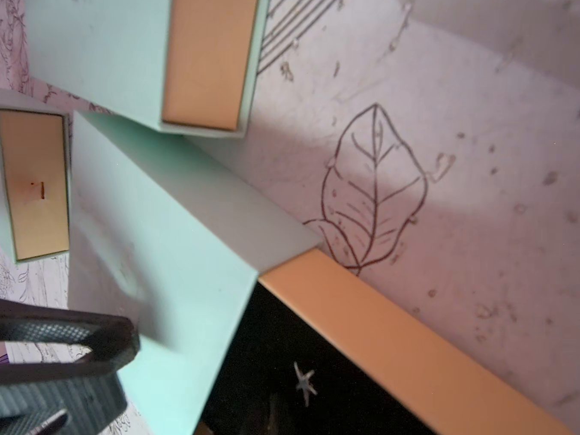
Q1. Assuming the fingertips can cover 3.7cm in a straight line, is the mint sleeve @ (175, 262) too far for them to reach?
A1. yes

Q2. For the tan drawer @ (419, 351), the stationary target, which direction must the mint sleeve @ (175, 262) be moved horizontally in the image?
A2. right

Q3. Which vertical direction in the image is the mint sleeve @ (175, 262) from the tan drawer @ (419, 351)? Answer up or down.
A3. up

